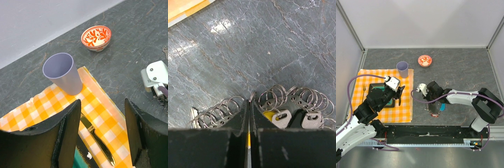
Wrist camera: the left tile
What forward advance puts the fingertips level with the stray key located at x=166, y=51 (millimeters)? 317
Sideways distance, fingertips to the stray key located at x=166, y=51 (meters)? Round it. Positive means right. 0.22
